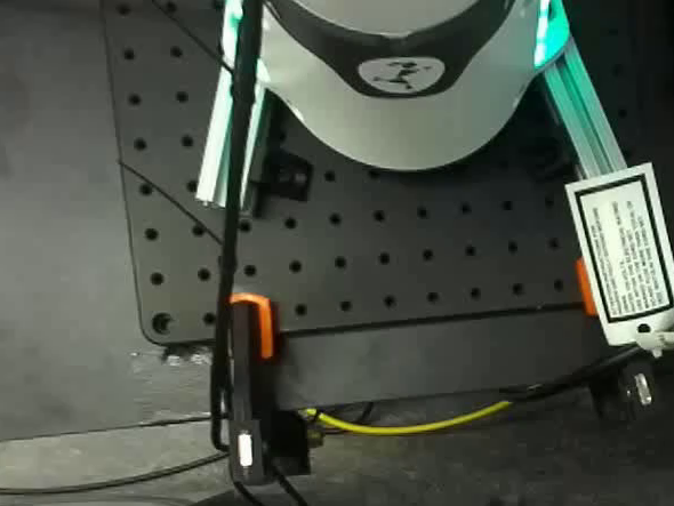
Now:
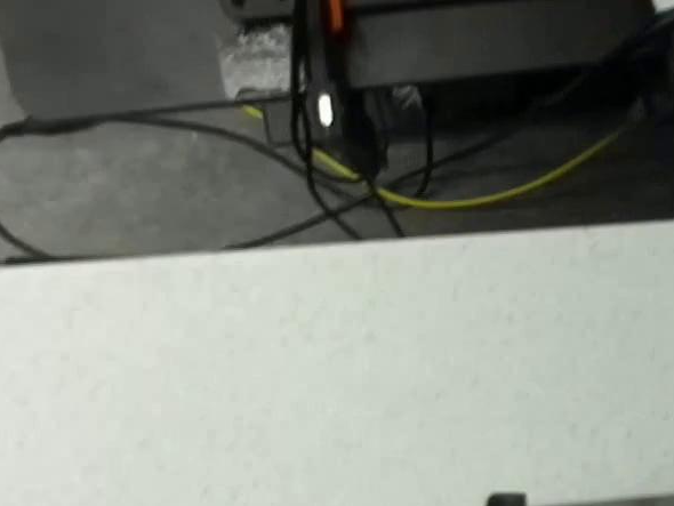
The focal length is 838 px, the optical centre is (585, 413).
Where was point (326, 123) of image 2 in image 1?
[245, 464]
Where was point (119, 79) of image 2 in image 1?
[17, 403]
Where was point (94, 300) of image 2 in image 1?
out of view
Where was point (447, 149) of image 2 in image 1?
hidden
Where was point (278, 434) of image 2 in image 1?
out of view
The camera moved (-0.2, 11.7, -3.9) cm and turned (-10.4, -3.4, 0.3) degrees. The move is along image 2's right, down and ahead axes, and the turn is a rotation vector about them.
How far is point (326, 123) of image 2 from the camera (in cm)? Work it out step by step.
Same point in image 1: (245, 464)
Lens distortion: small
With the camera's turn undone = (245, 464) rotated by (10.4, 3.4, -0.3) degrees = (300, 313)
Shift in y = 313 - 123 = 190 px
Pixels from centre = 313 - 413 = -100 px
Depth = (focal length * move down - pixels from centre * move ahead) / shift = (838 * 11.7 - (-100) * (-3.9)) / 190 = (9804.6 - 390) / 190 = 9414.6 / 190 = 49.6 cm
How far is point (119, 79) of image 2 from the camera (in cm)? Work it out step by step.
Same point in image 1: (17, 403)
Lens distortion: small
With the camera's turn undone = (17, 403) rotated by (10.4, 3.4, -0.3) degrees = (77, 255)
Shift in y = 255 - 79 = 176 px
Pixels from centre = 255 - 413 = -158 px
Depth = (focal length * move down - pixels from centre * move ahead) / shift = (838 * 11.7 - (-158) * (-3.9)) / 176 = (9804.6 - 616.2) / 176 = 9188.4 / 176 = 52.2 cm
